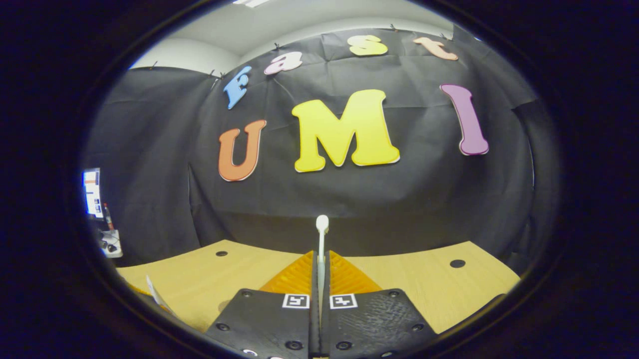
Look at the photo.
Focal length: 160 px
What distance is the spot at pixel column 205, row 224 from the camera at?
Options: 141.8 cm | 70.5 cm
70.5 cm
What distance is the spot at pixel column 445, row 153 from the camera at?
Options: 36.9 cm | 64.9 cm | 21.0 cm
36.9 cm
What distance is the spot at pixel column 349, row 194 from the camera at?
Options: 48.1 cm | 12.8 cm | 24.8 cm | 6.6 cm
48.1 cm
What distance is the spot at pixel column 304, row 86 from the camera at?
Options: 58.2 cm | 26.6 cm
58.2 cm
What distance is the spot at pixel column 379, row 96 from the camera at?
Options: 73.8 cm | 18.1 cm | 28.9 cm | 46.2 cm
46.2 cm
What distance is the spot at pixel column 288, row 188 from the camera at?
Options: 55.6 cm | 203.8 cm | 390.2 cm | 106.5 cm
55.6 cm
